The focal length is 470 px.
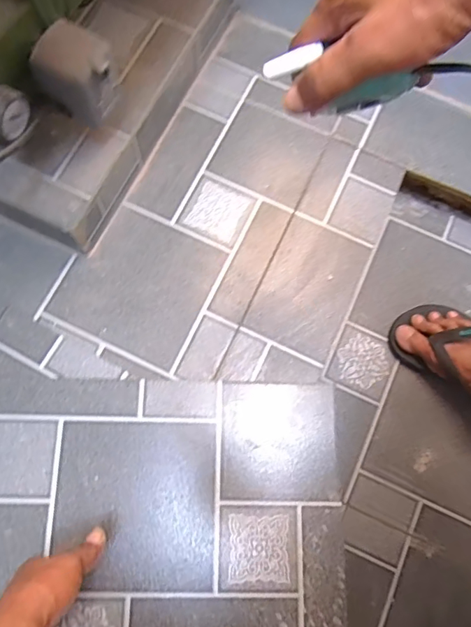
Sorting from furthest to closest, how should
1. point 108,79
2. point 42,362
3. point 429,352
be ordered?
point 429,352
point 42,362
point 108,79

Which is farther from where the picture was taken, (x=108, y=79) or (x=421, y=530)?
(x=421, y=530)

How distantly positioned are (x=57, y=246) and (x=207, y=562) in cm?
46.3

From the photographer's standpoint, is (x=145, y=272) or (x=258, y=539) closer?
(x=258, y=539)

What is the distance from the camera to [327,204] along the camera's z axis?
70.9cm

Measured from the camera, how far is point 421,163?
738mm

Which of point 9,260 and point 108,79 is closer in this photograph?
point 108,79

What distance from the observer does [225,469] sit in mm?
585

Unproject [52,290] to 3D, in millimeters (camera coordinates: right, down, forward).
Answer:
(-257, -33, 656)

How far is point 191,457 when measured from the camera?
1.918 feet

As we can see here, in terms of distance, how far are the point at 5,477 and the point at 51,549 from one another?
10.1 cm

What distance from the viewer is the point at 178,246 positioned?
679 millimetres

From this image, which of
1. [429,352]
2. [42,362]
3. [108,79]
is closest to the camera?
[108,79]

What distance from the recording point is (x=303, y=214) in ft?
2.31

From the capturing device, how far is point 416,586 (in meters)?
0.65

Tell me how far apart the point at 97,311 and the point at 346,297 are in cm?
35.2

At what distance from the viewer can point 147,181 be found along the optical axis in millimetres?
702

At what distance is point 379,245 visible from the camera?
76.5 centimetres

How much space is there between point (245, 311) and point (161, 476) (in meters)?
0.24

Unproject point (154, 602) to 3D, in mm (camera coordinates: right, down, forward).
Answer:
(-93, 333, 540)

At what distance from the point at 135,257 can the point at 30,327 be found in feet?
0.56

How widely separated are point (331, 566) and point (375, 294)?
1.304 ft

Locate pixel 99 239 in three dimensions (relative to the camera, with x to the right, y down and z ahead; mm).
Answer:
(-197, -107, 678)
